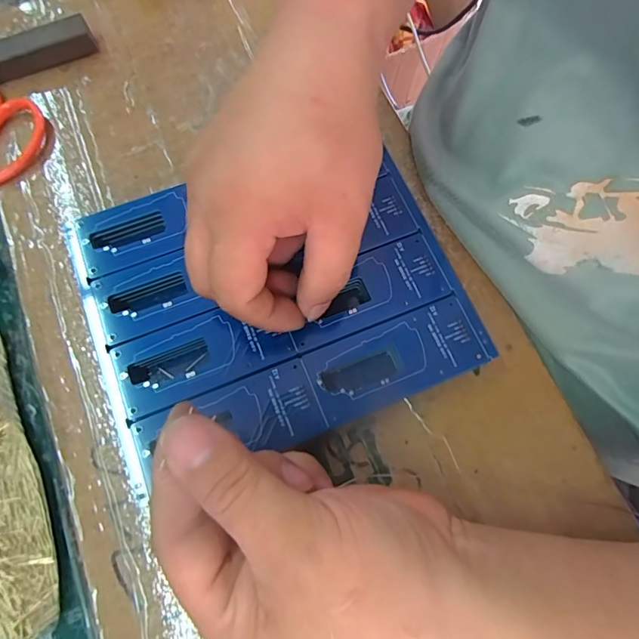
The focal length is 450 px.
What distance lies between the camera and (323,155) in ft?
0.559

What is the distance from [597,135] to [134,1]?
0.335 meters

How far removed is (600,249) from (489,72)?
0.124 m

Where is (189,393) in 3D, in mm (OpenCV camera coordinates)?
(-66, 37, 227)

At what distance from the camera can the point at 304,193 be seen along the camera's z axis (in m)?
0.175

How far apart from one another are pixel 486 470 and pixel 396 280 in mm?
111

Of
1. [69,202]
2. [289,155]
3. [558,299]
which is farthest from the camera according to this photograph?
[69,202]

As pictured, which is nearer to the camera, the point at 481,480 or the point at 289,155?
the point at 289,155

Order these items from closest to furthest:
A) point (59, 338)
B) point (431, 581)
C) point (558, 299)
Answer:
point (431, 581) → point (558, 299) → point (59, 338)

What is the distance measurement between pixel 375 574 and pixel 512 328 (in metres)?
0.172

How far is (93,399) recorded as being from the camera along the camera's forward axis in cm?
24.4

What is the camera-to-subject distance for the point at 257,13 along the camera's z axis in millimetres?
328

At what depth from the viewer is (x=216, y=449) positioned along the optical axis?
0.499 feet

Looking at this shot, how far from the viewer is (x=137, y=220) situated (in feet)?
0.845

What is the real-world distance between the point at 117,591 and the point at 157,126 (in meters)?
0.273

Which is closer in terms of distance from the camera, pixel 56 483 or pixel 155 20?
pixel 56 483

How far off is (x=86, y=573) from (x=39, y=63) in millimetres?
319

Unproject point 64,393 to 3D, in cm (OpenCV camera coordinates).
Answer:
(-13.9, 4.0, 24.5)

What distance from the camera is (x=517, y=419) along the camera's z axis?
0.795 feet

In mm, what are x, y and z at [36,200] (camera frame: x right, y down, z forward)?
(-177, -75, 281)

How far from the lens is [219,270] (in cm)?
18.5

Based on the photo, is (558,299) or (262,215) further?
(558,299)

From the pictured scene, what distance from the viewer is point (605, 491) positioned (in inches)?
9.07
